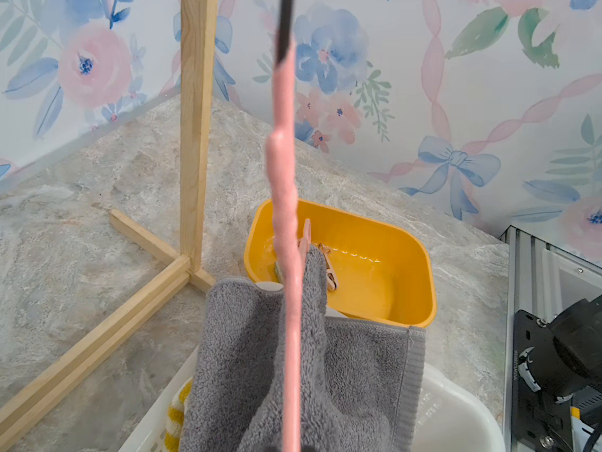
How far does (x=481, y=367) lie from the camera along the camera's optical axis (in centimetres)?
48.0

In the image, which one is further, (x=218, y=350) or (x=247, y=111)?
(x=247, y=111)

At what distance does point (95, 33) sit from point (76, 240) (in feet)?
1.057

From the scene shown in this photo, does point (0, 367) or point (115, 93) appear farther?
point (115, 93)

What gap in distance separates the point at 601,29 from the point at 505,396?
1.588 ft

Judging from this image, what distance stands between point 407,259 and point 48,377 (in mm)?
448

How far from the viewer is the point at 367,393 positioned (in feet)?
1.025

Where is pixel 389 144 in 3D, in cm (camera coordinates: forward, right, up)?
(74.1, 17.6, 14.9)

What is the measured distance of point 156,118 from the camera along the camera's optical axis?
0.680 metres

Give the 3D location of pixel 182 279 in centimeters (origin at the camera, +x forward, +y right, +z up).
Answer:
(43.3, -14.8, -6.3)

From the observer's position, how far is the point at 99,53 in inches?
23.42

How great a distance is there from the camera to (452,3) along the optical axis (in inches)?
22.77

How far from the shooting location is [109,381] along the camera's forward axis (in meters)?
0.350

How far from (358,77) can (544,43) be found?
11.29 inches

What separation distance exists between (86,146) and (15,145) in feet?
0.303

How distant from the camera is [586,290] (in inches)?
25.47

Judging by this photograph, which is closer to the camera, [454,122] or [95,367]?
[95,367]

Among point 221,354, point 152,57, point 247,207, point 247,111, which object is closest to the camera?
point 221,354

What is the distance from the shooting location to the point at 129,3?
0.615 metres

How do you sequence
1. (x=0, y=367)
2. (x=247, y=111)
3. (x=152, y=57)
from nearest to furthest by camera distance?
(x=0, y=367) < (x=152, y=57) < (x=247, y=111)

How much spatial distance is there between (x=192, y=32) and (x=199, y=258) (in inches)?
9.46

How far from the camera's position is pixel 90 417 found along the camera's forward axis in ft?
1.063

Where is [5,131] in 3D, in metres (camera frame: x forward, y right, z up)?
(0.497, -0.415, 0.121)
